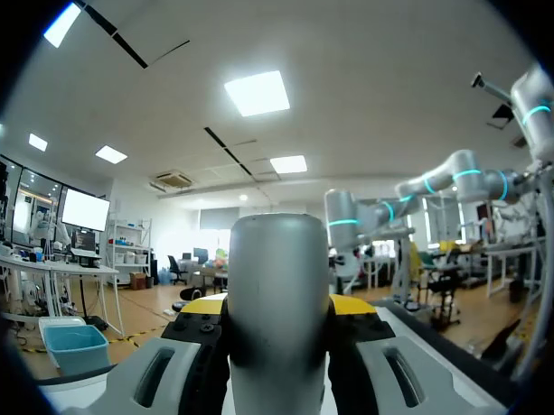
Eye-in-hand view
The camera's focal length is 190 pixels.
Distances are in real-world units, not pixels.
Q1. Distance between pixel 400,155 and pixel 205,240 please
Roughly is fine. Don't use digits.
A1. nineteen feet

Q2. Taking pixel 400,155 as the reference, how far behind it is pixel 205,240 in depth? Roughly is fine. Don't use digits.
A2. nine feet

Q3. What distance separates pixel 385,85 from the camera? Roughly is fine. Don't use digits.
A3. five feet

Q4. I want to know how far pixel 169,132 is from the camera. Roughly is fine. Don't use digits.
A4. eight feet

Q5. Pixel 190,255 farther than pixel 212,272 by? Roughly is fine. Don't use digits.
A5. eleven feet

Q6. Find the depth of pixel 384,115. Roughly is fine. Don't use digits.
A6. seven feet

